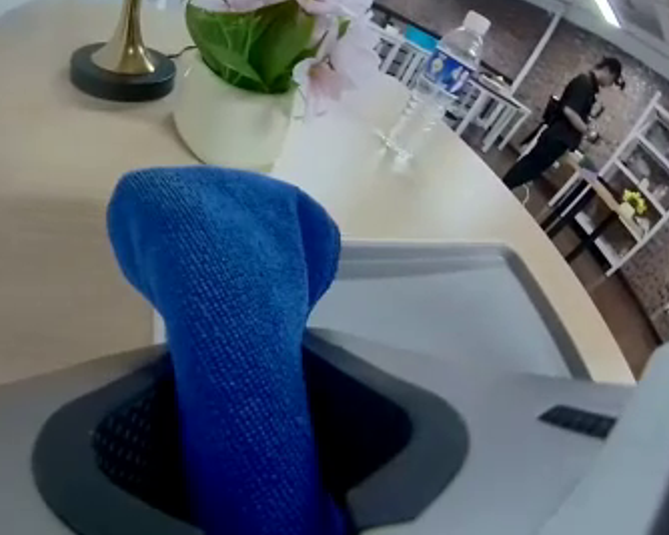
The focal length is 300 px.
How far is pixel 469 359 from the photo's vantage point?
251mm

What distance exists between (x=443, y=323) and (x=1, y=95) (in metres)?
0.470

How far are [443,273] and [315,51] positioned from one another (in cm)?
22.4

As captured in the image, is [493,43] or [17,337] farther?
[493,43]

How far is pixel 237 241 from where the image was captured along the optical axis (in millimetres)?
82

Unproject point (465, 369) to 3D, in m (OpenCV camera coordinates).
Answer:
(0.102, 0.080, 0.243)

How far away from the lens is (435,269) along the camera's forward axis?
0.961 ft

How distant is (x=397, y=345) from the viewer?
22.2 cm

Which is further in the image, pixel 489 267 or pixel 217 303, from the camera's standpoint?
pixel 489 267

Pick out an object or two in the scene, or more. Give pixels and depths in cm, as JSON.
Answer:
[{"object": "tray", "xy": [449, 301], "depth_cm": 27.8}, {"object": "cloth", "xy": [235, 275], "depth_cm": 7.9}]

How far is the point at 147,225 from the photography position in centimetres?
7.6

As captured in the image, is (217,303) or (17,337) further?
(17,337)

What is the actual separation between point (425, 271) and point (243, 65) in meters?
0.231

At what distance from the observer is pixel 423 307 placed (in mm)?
257

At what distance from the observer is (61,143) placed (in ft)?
0.554

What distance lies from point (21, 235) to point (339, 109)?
0.484m

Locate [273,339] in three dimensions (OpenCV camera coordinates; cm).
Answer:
(-1.6, 2.0, 8.2)

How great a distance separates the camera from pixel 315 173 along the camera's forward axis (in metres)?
0.320
